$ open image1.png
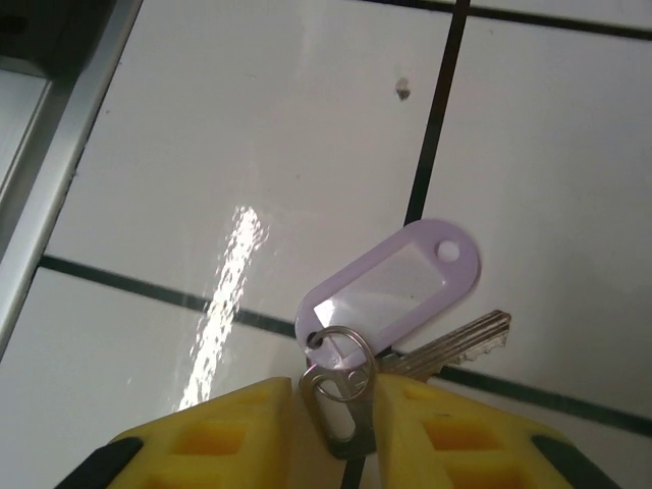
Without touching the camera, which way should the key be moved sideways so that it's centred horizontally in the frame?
left
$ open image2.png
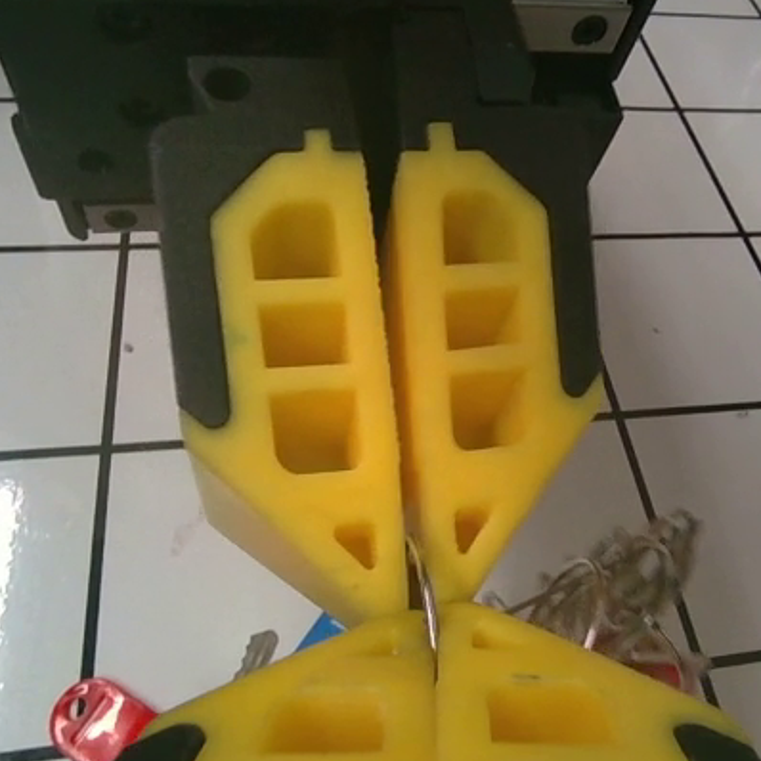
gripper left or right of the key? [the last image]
right
